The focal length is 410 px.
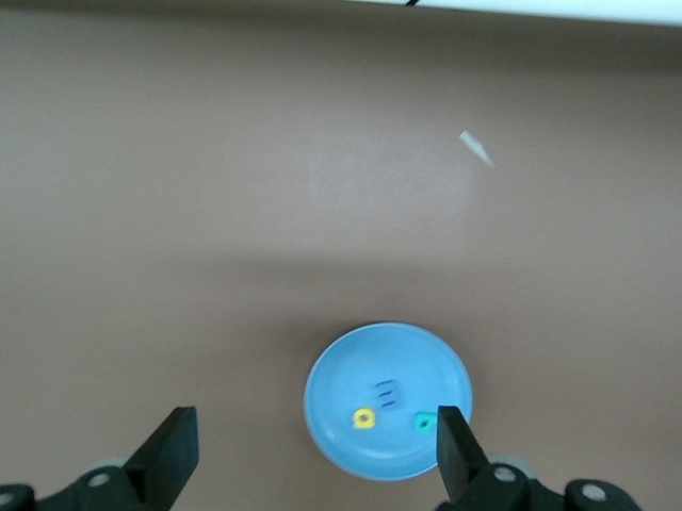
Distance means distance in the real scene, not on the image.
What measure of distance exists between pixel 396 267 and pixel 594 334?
10.03 inches

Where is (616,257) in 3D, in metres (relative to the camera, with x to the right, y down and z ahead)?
(0.324, -0.004, 0.487)

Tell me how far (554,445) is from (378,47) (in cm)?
53.0

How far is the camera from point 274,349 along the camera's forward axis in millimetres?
511

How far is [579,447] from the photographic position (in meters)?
0.517

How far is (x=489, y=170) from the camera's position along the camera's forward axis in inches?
18.87

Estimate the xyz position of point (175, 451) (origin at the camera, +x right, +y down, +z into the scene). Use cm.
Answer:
(-5.4, 6.1, 13.1)

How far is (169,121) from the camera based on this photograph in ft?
1.578

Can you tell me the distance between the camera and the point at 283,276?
49.9 cm

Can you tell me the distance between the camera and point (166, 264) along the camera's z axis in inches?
19.73

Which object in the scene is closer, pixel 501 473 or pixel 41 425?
pixel 501 473

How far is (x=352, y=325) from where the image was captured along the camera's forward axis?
0.505 metres

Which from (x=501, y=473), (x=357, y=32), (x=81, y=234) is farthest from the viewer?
(x=81, y=234)

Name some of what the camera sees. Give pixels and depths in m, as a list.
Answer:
- blue plate [352,373]: 0.506 m

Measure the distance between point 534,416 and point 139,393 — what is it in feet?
1.639

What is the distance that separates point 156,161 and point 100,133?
73 millimetres

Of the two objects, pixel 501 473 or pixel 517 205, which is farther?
pixel 517 205

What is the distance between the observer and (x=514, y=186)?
1.577 feet
